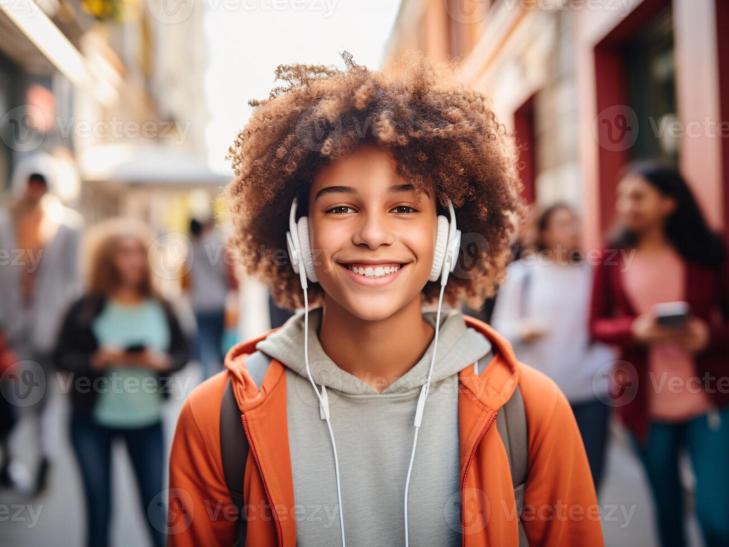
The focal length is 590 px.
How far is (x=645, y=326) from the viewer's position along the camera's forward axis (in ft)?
9.49

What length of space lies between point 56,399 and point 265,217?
6.58m

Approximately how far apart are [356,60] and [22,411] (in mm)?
4198

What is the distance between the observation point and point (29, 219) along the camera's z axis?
176 inches

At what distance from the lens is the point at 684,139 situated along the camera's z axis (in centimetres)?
446

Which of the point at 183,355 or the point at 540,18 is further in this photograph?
the point at 540,18

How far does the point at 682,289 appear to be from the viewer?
3004 millimetres

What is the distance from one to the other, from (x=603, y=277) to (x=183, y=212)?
1158 inches

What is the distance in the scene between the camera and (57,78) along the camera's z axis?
8.45 metres

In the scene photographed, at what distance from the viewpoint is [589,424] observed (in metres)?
3.39

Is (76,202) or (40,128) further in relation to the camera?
(76,202)

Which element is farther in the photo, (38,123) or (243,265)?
(38,123)

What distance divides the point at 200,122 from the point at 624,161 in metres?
52.0

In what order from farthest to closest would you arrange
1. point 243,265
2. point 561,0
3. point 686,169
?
1. point 561,0
2. point 686,169
3. point 243,265

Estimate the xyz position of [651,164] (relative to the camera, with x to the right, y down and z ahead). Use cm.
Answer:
(153, -58, 317)

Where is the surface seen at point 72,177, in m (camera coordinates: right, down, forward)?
(-4.76, -1.56, 9.56)

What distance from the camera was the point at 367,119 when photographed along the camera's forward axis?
4.92ft

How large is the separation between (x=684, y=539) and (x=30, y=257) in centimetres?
454

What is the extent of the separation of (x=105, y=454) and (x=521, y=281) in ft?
8.45

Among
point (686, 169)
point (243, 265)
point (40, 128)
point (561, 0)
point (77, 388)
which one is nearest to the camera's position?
point (243, 265)

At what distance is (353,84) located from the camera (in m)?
1.57

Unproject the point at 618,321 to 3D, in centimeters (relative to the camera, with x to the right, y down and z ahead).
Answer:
(132, 25, 309)

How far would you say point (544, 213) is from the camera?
391 centimetres
